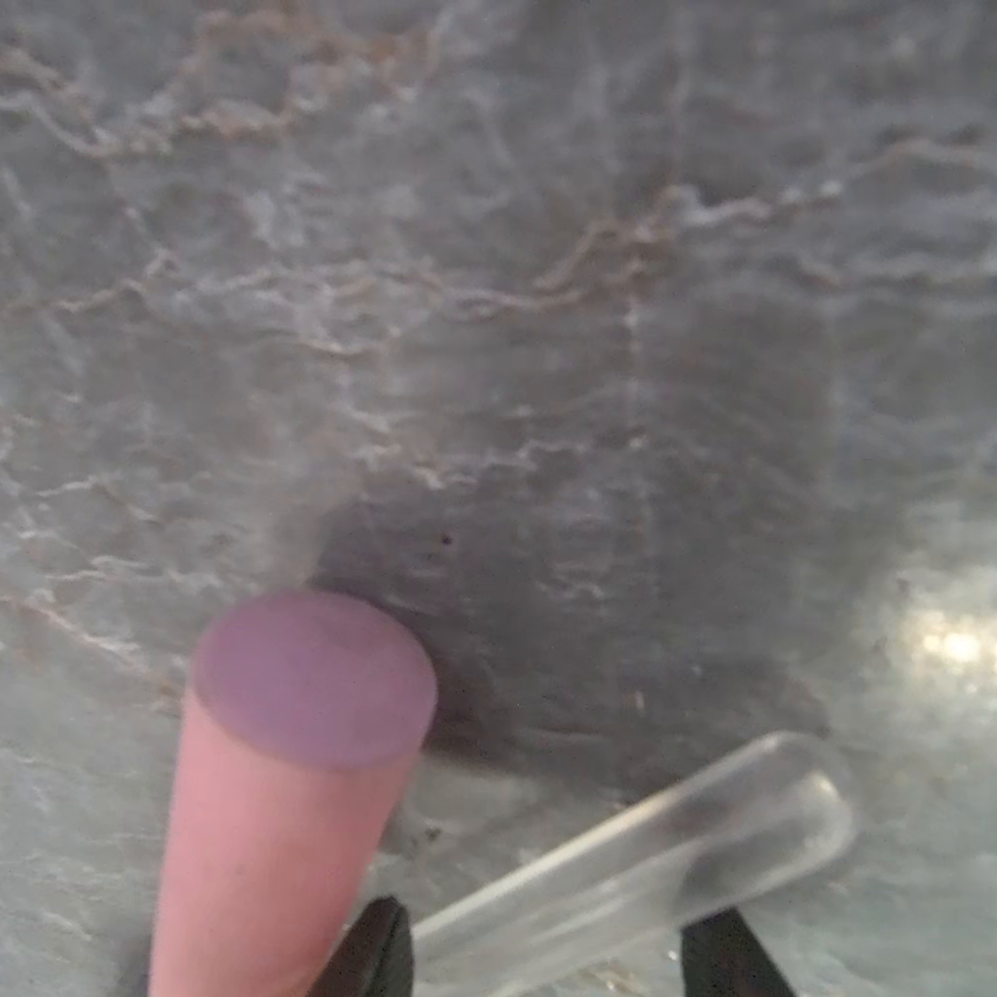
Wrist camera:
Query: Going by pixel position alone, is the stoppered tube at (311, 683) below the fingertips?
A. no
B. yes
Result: A.
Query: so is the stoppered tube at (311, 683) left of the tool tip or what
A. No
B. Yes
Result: B.
